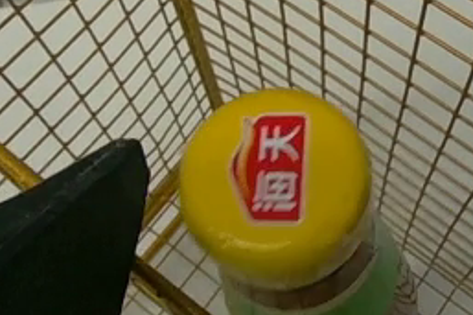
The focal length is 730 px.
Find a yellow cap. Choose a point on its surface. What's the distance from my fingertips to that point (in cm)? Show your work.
Where the fingertips would meet: pixel (321, 156), depth: about 14.9 cm
Yellow cap: pixel (276, 166), depth: about 12.4 cm
Forward = object depth - fingertip depth = 12.4 - 14.9 = -2.5 cm
Right of the fingertips: about -0.8 cm
Down from the fingertips: about -0.2 cm
Total distance = sqrt(forward^2 + right^2 + down^2) = sqrt((-2.5)^2 + (-0.8)^2 + (-0.2)^2) = 2.6 cm
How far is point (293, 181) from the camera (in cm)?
12.3
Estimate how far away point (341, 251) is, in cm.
12.3
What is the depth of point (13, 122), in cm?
37.2
